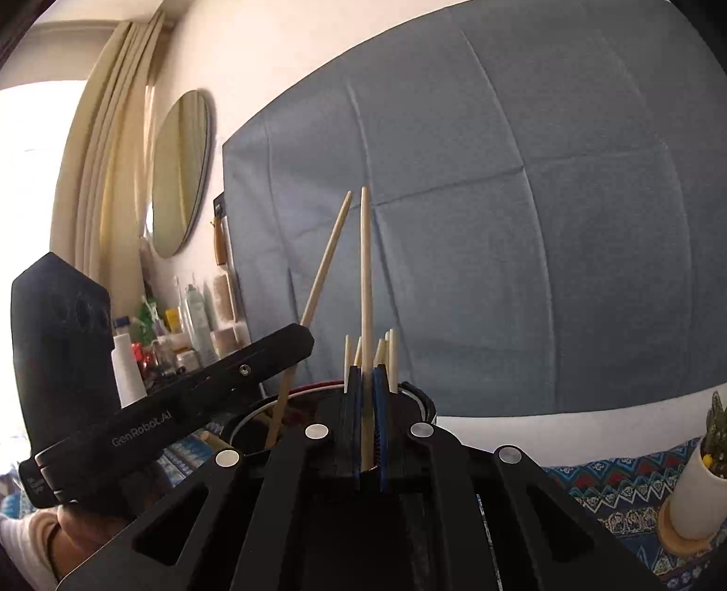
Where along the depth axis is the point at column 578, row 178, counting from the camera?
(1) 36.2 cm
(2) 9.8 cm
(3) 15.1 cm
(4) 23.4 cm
4
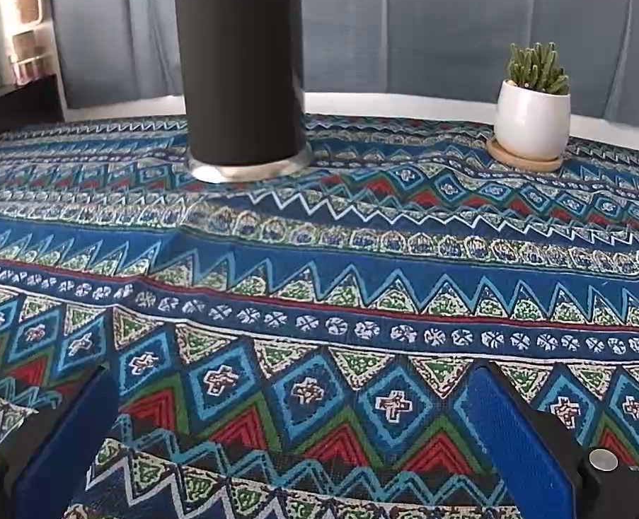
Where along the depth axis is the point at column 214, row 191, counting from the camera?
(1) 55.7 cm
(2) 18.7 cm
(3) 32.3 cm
3
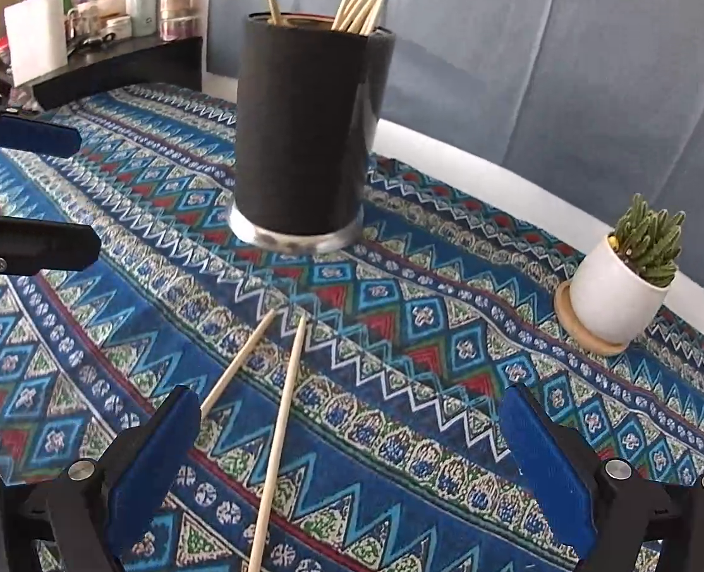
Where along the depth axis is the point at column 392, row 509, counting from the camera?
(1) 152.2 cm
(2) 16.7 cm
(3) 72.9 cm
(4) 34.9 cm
2
